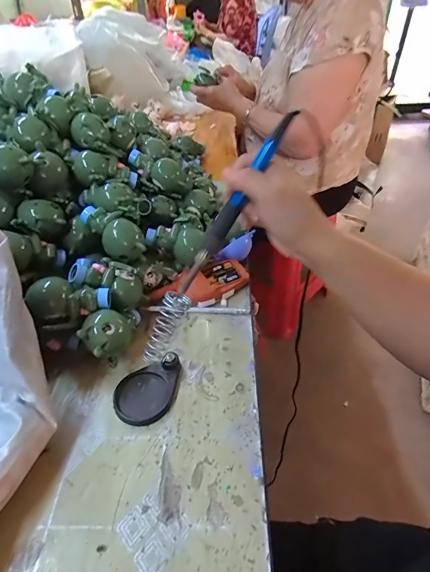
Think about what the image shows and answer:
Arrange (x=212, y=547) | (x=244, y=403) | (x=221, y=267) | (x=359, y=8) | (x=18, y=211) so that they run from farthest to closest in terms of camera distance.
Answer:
(x=359, y=8) → (x=221, y=267) → (x=18, y=211) → (x=244, y=403) → (x=212, y=547)

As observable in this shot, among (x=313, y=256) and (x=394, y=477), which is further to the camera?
(x=394, y=477)

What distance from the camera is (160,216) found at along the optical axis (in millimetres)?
595

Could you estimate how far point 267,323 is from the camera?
4.369ft

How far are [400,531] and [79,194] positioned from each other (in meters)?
0.643

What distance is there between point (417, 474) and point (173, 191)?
1036 mm

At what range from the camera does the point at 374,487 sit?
104.1 cm

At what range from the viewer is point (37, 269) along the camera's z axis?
0.477 m

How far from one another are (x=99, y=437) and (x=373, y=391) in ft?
3.108

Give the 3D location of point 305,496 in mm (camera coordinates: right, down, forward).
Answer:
(266, 625, 1060)

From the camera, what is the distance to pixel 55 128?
0.547 metres

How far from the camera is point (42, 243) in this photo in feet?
1.570

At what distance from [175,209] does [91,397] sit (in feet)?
1.090

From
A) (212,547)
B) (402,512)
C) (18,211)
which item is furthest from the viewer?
(402,512)

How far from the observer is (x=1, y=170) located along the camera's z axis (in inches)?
17.78

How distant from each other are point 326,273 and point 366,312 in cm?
5.4

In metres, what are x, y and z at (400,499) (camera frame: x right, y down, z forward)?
(0.525, 0.603, 1.012)

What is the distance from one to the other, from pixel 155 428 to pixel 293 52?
89.0 centimetres

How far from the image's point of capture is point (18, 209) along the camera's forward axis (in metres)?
0.475

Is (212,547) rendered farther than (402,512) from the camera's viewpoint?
No

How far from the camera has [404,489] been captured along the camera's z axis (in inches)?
40.11

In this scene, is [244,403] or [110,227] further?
[110,227]

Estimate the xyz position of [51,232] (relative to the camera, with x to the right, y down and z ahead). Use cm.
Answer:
(-22.1, -7.2, 48.2)
